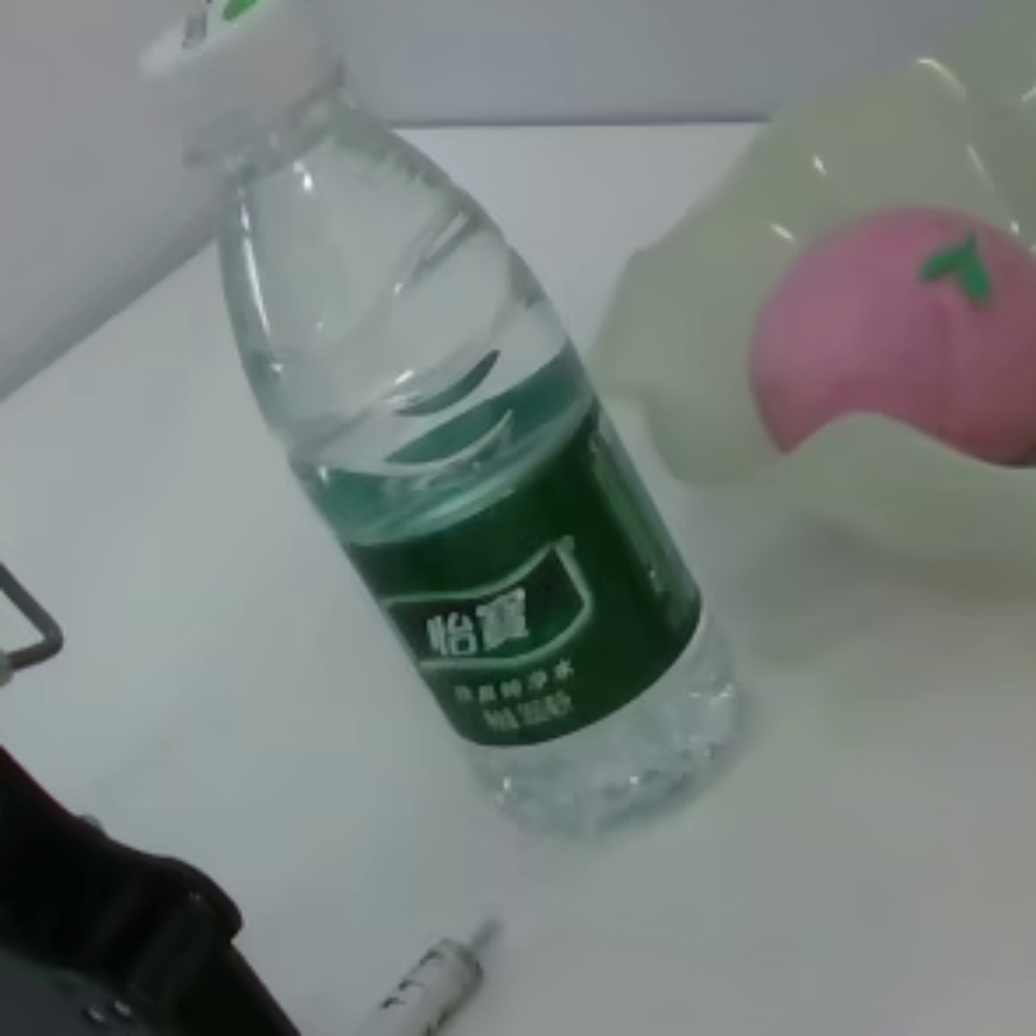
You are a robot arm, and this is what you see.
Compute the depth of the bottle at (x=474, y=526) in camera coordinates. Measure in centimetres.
40.4 centimetres
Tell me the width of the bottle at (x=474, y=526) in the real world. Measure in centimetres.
5.9 centimetres
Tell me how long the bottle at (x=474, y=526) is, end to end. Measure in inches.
7.2 inches
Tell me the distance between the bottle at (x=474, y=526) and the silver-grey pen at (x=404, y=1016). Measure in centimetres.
9.9 centimetres
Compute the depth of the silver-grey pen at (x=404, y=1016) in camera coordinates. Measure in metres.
0.420 metres
